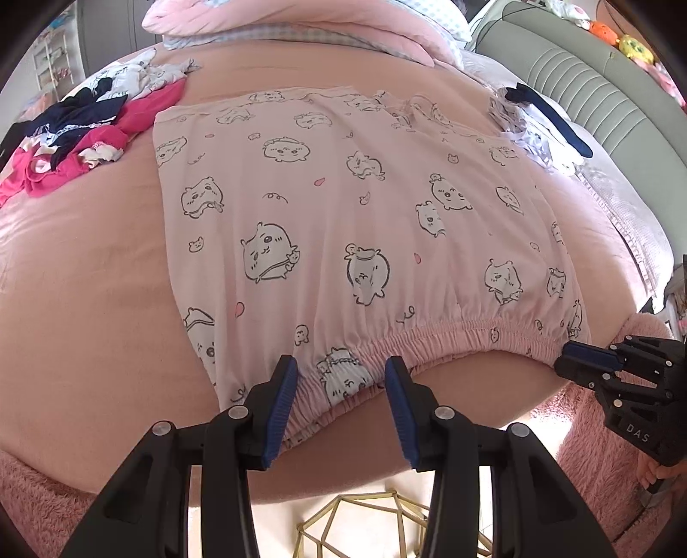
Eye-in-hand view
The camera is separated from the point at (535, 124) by 31 cm.
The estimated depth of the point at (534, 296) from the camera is 16 cm.
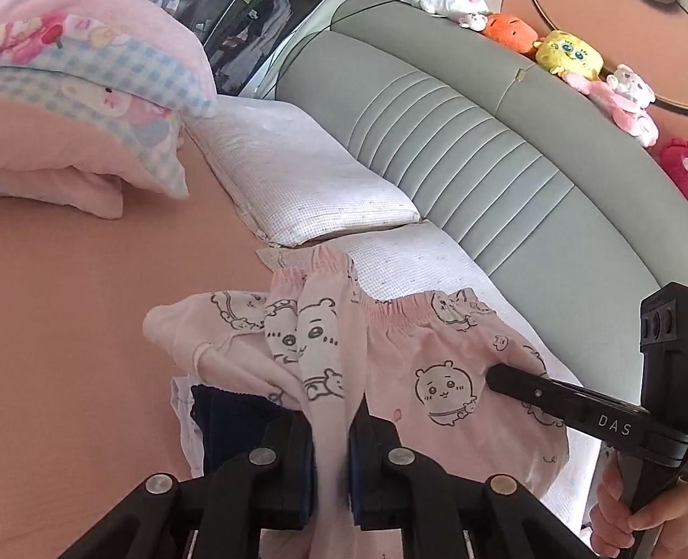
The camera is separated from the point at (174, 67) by 38 cm.
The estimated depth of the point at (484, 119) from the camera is 68 cm.
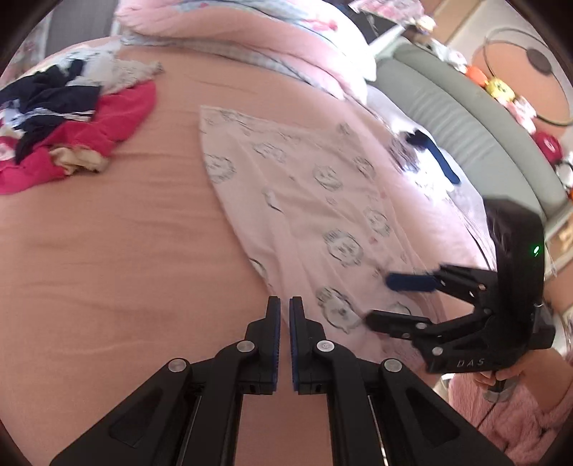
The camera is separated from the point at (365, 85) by 62 cm.
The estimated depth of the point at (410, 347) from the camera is 16 cm.
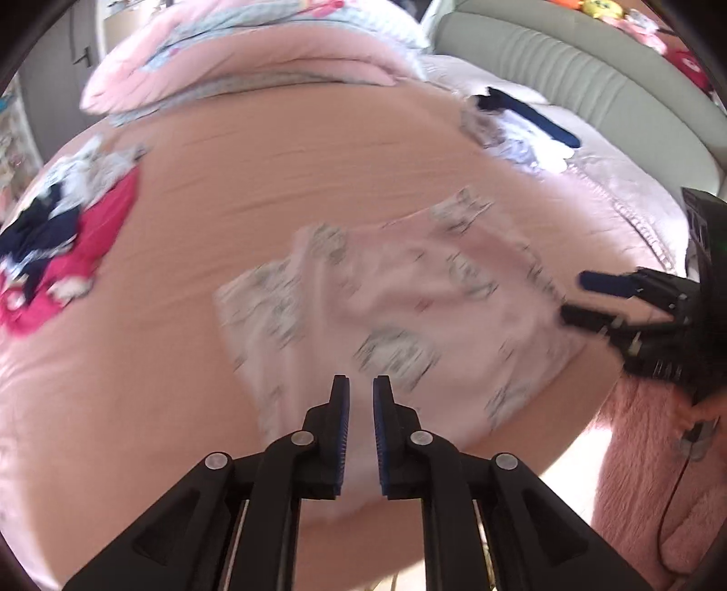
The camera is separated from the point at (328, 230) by 18 cm.
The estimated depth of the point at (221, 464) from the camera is 6 cm.
